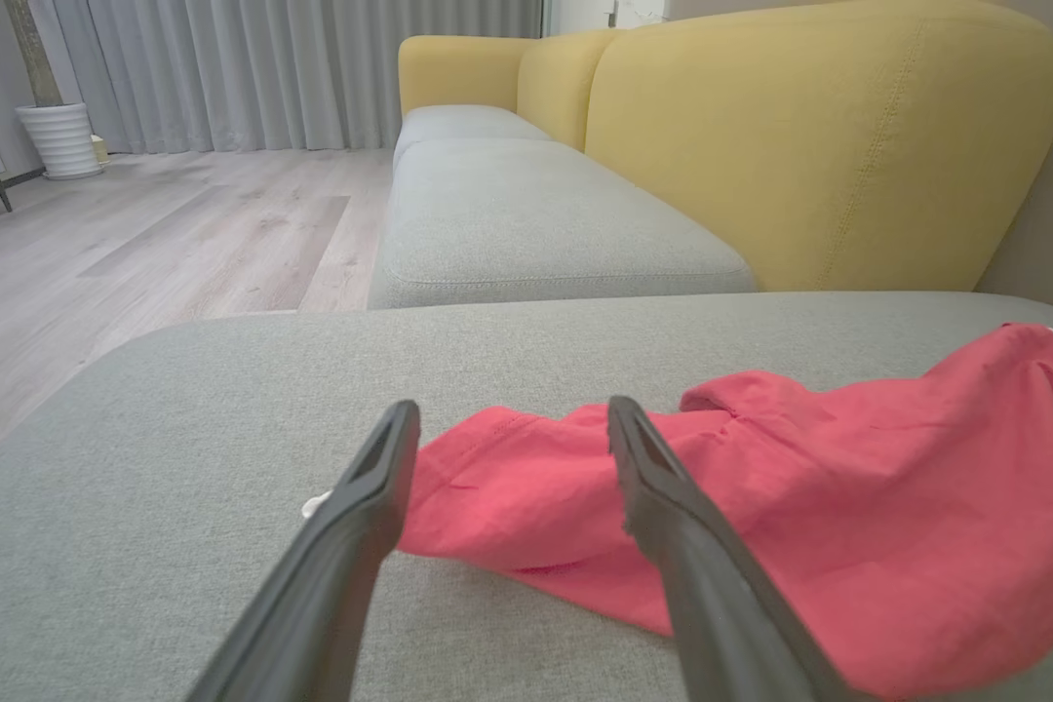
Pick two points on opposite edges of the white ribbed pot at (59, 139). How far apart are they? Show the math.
Real span ≈ 28.9 cm
Edge pixels: (35, 146), (91, 132)
Apparent span = √((91 − 35)² + (146 − 132)²) = 58 px
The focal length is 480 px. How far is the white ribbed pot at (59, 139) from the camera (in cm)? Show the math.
Distance from the camera = focal length × real span / apparent span = 480 × 28.9 / 58 = 239.2 cm
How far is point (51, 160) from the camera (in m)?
2.474
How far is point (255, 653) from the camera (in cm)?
5.3
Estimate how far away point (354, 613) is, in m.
0.068
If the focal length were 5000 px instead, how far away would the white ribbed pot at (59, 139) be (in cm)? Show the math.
Distance from the camera = focal length × real span / apparent span = 5000 × 28.9 / 58 = 2491.4 cm
